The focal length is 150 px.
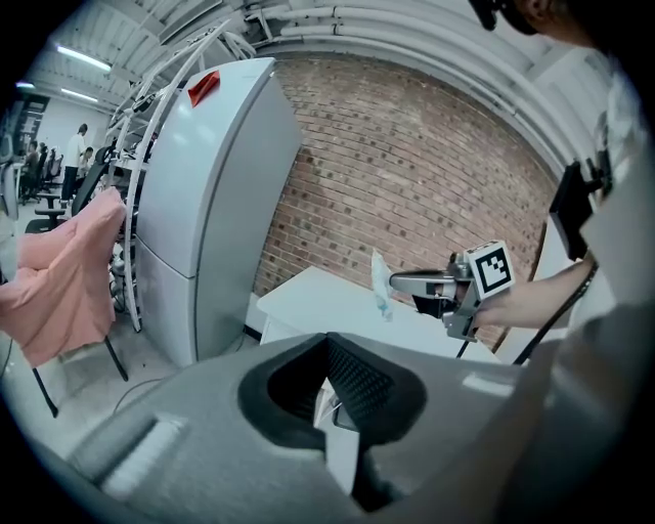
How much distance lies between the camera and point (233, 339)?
1.024m

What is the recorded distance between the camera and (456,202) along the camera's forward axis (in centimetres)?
84.3

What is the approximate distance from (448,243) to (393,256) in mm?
413

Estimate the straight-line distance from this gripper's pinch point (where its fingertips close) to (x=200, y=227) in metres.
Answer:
0.591

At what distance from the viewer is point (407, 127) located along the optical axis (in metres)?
0.809

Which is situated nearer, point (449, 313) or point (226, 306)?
point (449, 313)

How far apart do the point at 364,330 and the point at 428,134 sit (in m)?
1.309

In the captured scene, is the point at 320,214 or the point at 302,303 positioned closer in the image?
the point at 302,303

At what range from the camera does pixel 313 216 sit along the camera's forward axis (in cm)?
100.4

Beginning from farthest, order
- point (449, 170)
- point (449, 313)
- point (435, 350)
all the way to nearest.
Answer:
1. point (449, 170)
2. point (435, 350)
3. point (449, 313)

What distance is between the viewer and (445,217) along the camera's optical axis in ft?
2.874

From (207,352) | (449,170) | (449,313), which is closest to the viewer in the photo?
(449,313)

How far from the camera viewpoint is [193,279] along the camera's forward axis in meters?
0.484

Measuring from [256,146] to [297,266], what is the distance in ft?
2.494

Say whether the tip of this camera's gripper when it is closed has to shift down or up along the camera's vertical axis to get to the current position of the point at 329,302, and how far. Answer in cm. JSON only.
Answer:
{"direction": "down", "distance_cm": 12.0}

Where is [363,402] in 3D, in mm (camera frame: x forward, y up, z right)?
(66, -78, 19)

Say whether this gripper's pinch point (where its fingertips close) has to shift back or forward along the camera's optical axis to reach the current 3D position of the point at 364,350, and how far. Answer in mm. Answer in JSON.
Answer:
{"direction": "back", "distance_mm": 29}

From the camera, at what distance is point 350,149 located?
0.906 m

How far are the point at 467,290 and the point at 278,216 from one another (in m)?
1.089

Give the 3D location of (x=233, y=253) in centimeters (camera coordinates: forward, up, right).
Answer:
(71.5, 4.1, -48.6)

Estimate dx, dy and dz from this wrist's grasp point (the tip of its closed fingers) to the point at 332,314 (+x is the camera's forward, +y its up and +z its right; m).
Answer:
(0.442, -0.144, 0.003)

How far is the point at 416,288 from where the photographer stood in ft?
0.745

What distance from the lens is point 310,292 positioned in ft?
2.176

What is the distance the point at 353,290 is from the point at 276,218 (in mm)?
720

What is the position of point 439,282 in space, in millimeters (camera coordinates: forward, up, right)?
(205, -33, 168)

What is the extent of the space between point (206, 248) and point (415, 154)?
130.3cm

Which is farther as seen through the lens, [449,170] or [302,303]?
[449,170]
